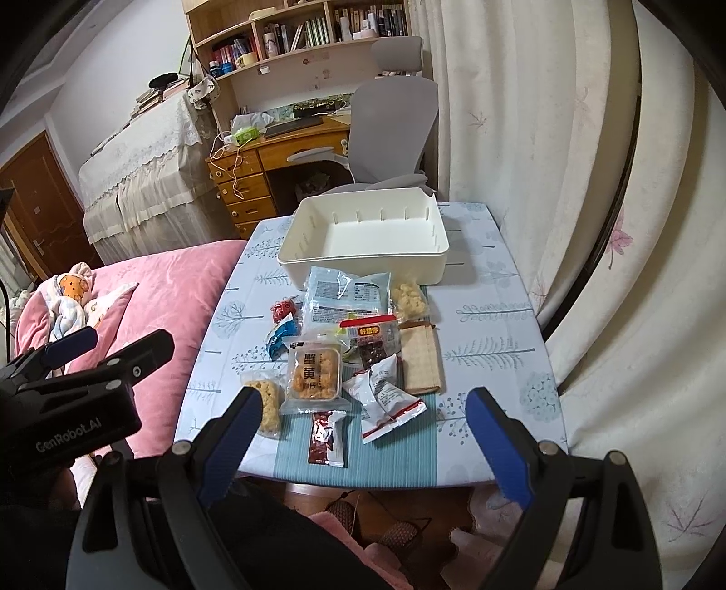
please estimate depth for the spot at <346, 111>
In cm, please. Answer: About 128.2cm.
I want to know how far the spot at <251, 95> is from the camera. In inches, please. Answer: About 52.1in.
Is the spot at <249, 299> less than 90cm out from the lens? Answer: Yes.
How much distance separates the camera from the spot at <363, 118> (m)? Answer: About 0.966m.
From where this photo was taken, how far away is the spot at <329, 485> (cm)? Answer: About 33.1cm.
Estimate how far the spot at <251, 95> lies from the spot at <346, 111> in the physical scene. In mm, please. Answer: About 725mm.
